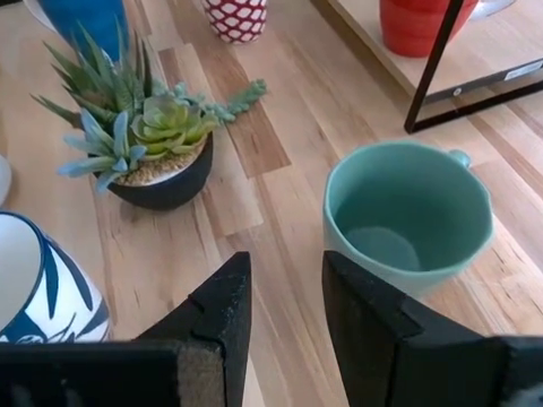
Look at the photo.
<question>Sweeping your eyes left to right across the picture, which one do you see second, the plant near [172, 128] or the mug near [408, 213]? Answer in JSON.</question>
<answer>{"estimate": "the mug"}</answer>
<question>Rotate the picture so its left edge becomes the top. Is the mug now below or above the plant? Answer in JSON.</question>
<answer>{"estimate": "below"}</answer>
